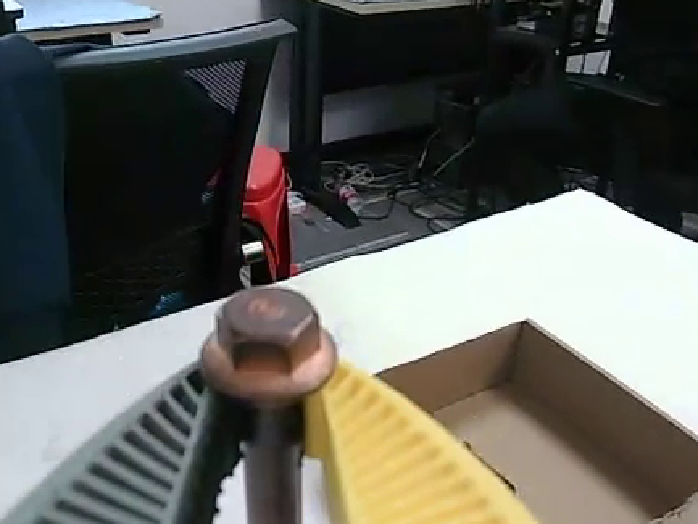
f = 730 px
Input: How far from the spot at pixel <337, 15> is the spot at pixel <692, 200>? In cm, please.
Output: 130.8
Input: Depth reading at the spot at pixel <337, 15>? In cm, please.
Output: 240.0
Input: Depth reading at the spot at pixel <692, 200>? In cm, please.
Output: 160.4
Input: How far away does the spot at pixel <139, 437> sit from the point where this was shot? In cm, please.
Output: 9.8
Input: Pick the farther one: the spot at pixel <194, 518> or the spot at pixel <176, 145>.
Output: spot at pixel <176, 145>
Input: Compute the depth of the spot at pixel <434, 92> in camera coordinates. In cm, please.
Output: 283.2
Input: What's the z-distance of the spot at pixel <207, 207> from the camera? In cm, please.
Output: 83.0
